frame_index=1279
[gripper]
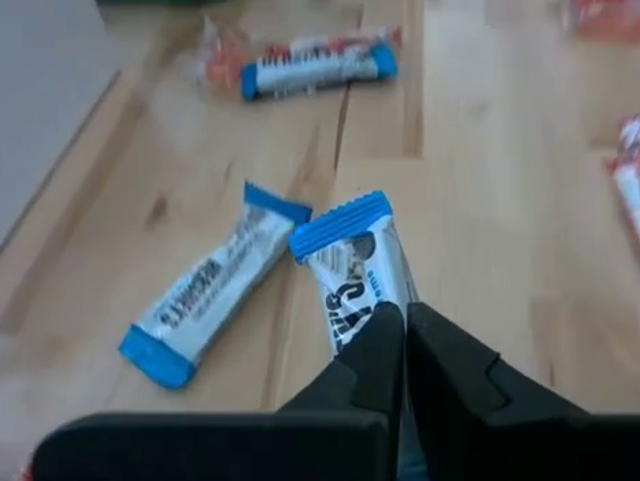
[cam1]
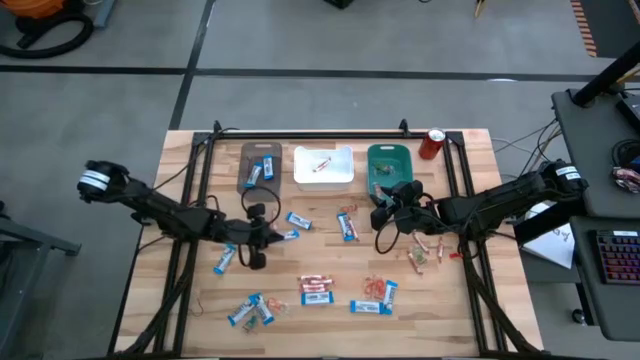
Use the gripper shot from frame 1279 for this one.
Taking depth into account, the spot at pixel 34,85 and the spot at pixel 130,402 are one hundred sixty-four millimetres apart.
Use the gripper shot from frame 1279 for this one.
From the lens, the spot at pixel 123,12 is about three hundred forty-six millimetres away.
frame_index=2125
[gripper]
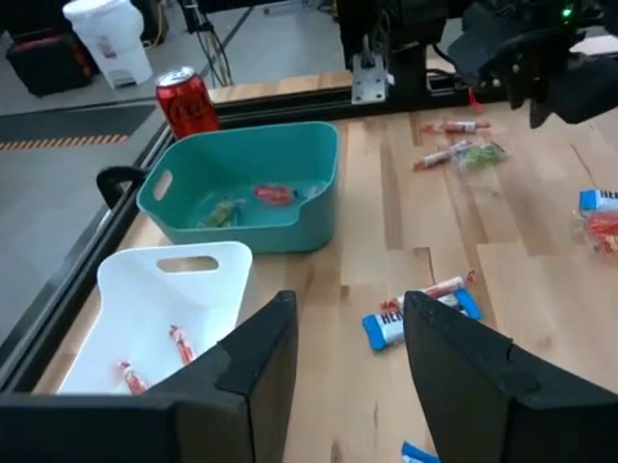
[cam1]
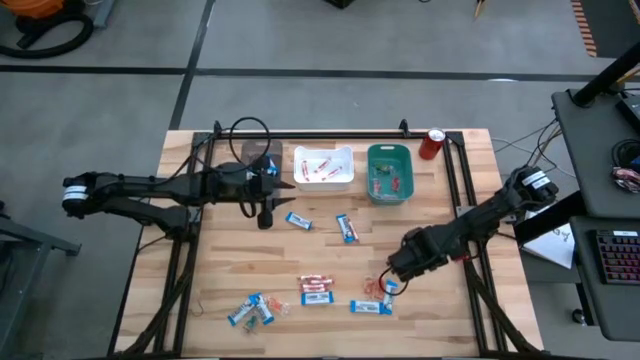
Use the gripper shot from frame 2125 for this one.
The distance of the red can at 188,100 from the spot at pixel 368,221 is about two hundred eighty-eight millimetres.
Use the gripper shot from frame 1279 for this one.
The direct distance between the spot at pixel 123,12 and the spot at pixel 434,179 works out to two hundred seventy-nine millimetres.
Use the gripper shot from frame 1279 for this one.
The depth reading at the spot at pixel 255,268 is one hundred eighty-three millimetres.
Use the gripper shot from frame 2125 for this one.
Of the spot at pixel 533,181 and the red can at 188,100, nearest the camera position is the spot at pixel 533,181.
